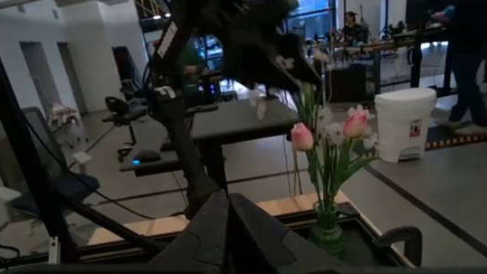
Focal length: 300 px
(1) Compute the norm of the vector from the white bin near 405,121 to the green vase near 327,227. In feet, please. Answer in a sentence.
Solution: The white bin near 405,121 and the green vase near 327,227 are 8.3ft apart.
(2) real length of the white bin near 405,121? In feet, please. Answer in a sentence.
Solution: The physical length of the white bin near 405,121 comes to roughly 2.1ft.
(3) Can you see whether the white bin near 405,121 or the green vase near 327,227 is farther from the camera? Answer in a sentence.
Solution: Of the white bin near 405,121 and the green vase near 327,227, the one farther from the camera is the white bin.
